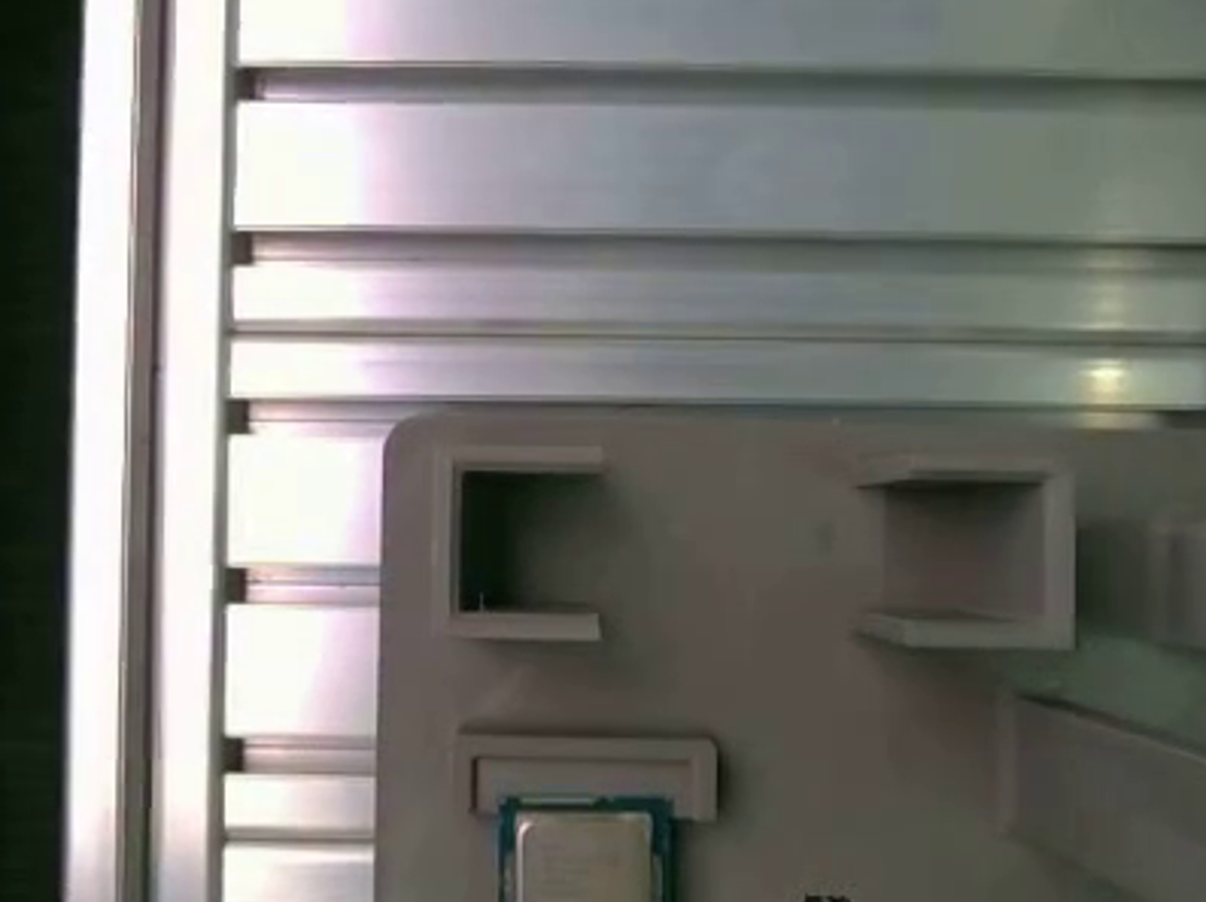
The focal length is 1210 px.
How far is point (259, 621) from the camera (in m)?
0.28
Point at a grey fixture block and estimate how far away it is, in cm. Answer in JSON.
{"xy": [496, 769], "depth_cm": 26.5}
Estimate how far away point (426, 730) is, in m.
0.28
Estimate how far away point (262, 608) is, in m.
0.28
